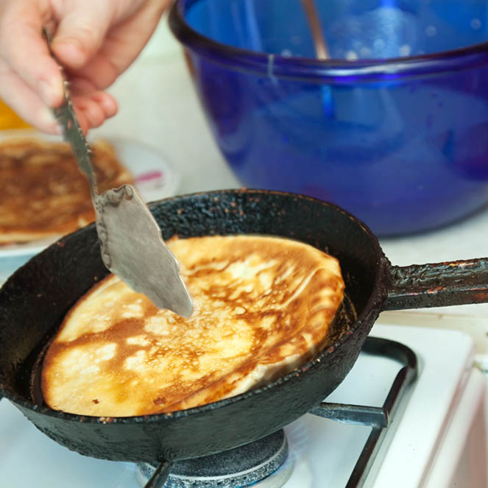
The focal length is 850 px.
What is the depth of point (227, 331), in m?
0.682
